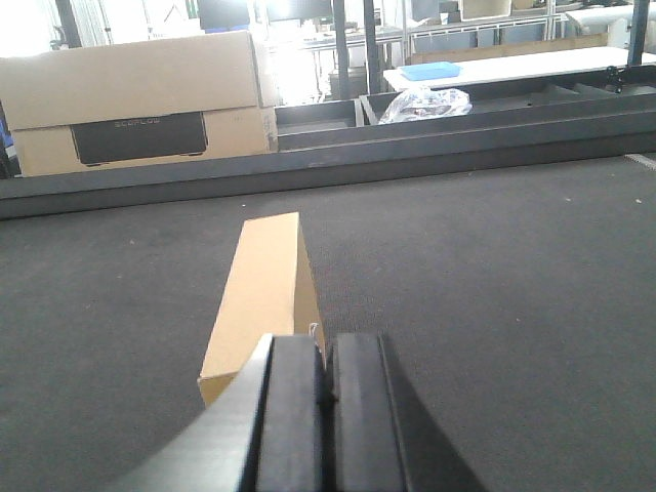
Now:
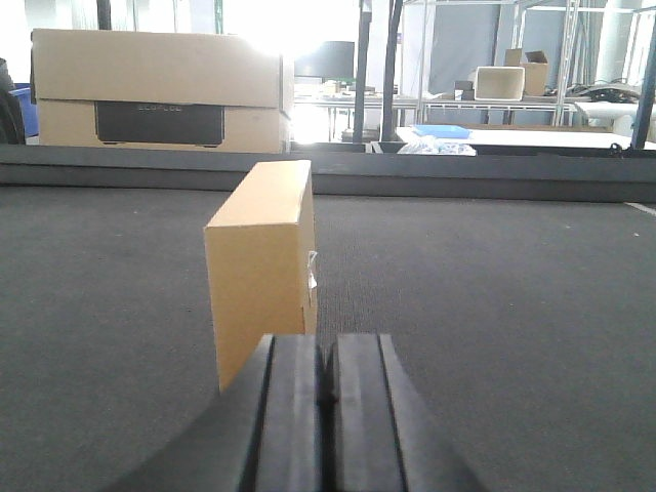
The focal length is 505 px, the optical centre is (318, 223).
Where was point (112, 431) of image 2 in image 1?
out of view
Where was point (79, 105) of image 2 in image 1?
[55, 131]
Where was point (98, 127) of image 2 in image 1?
[79, 151]
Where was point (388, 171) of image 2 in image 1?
[380, 156]
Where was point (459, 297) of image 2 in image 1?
[465, 317]
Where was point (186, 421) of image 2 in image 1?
out of view
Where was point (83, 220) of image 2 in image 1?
[81, 261]
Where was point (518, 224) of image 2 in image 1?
[517, 204]
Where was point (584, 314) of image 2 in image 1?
[591, 322]
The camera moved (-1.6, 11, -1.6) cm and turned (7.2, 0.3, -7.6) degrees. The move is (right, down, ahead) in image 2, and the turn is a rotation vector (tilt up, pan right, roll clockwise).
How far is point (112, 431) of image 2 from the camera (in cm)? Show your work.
In image 1: out of view, so can't triangulate
Depth by eye ≈ 33.8 cm
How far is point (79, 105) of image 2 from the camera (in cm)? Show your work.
In image 1: (55, 131)
Lens distortion: small
Corrected for the turn = (55, 131) rotated by (-7.2, -0.3, 7.6) degrees = (67, 162)
Disparity in y = 162 − 105 = 57 px
Pixels from centre = 162 − 223 = -61 px
Depth = (focal length × move down − pixels from centre × move ahead) ÷ disparity = (505 × 11 − (-61) × (-1.6)) ÷ 57 = (5555 − 97.6) ÷ 57 = 5457.4 ÷ 57 = 95.7 cm
